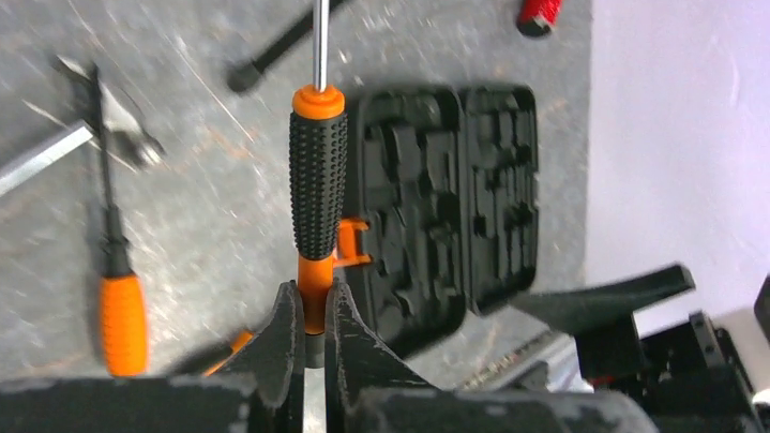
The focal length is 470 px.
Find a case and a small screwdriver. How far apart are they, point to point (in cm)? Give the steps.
Case: at (440, 222), depth ≈ 48.2 cm
Small screwdriver: at (317, 142), depth ≈ 10.4 cm
Difference in the image plane ≈ 12.3 cm
Depth difference = 48.2 - 10.4 = 37.8 cm
Straight-line distance = √(difference in the image plane² + depth difference²) = √(12.3² + 37.8²) = 39.8 cm
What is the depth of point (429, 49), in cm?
46.5
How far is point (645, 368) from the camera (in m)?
0.331
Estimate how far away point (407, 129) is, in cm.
41.5
